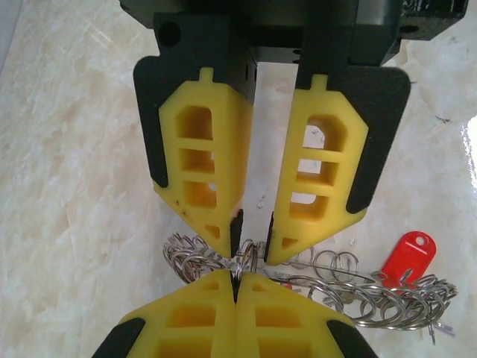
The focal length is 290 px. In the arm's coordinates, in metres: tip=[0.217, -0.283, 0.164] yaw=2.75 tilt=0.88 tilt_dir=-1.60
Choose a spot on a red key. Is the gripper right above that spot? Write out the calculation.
Red key: pixel (413, 253)
Where the gripper would land: (309, 288)
Error right in the picture ≈ 0.071 m
Error up in the picture ≈ 0.023 m
Picture right, in the arm's axes = (cos(yaw), sin(yaw)) = (cos(2.75), sin(2.75)) = (-0.924, 0.382)
Picture up, in the arm's axes = (-sin(yaw), cos(yaw)) = (-0.382, -0.924)
Move = error right × picture right + error up × picture up = 0.071 × (-0.924, 0.382) + 0.023 × (-0.382, -0.924) = (-0.074, 0.006) m
Target = tip + move = (0.217, -0.283) + (-0.074, 0.006) = (0.143, -0.277) m
Distance to move = √((-0.074)² + 0.006²) = 0.074 m
Lined up (within 0.02 m)? 0.074 ≥ 0.02, so no
